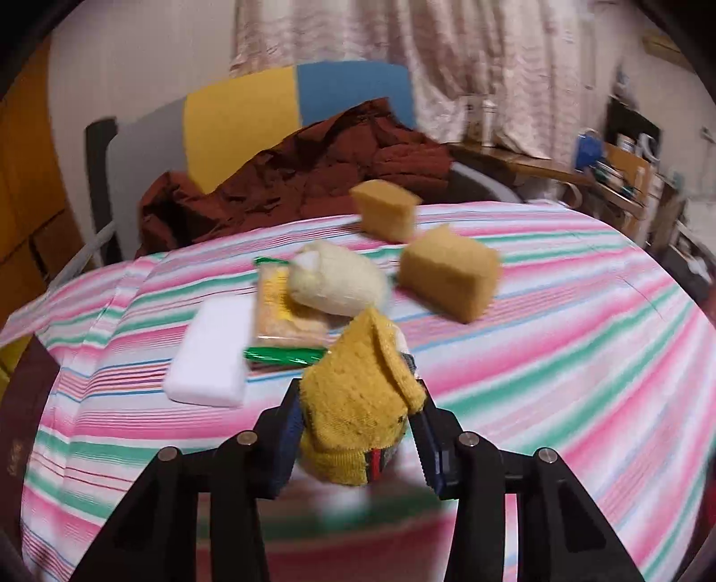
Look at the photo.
<question>How far off is point (412,337) from whoever took this picture? I need it in metres. No need to be exact. Leave out the unit.</question>
<answer>0.19</answer>
<question>If I'm looking through this camera, how far away is point (481,337)? I need it in metres. No need to be exact. Leave out the unit.</question>
<answer>0.19</answer>
<question>How far away from the viewer does point (142,162) sit? I need it in metres. No need to be exact. Leave out the unit.</question>
<answer>0.61</answer>
<question>For this image, determine the depth of point (516,324). I need it in metres. No need to be exact. Leave out the unit.</question>
<answer>0.19</answer>
